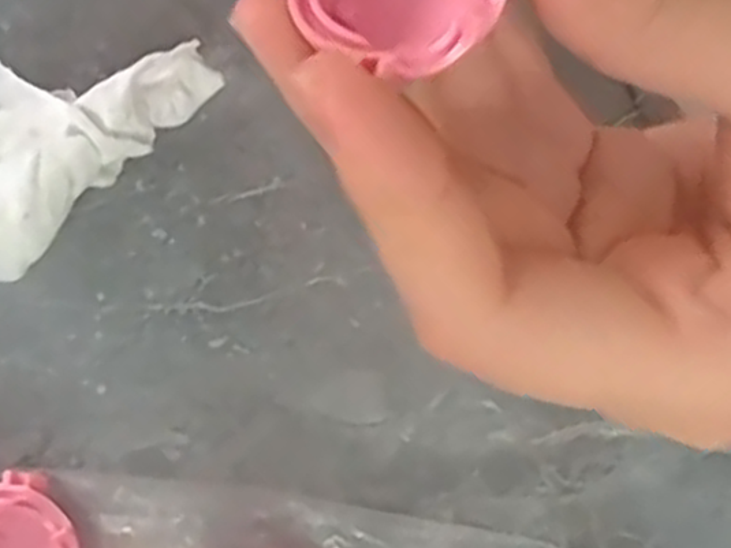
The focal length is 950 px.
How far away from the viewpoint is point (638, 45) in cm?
13.9

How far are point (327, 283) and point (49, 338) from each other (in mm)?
58

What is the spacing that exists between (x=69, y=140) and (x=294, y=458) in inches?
3.00

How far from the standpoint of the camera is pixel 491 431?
193 millimetres

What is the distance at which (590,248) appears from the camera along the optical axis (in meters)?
0.155

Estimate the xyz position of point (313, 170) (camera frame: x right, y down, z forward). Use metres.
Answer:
(-0.012, -0.022, 0.199)

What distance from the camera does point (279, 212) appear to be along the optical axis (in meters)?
0.197

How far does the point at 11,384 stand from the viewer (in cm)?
18.3

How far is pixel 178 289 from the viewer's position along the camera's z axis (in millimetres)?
191

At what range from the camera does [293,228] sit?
19.6 cm

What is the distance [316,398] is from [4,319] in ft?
0.216

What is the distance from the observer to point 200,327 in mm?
190

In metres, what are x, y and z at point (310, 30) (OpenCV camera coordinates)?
(-0.008, -0.032, 0.128)

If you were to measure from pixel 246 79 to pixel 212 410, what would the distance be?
70 mm

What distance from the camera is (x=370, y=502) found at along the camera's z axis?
0.614ft

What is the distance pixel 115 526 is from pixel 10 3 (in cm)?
11.4

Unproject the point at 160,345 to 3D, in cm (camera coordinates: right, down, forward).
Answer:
(-4.2, 1.4, 18.8)

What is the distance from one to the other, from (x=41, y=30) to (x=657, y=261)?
134mm
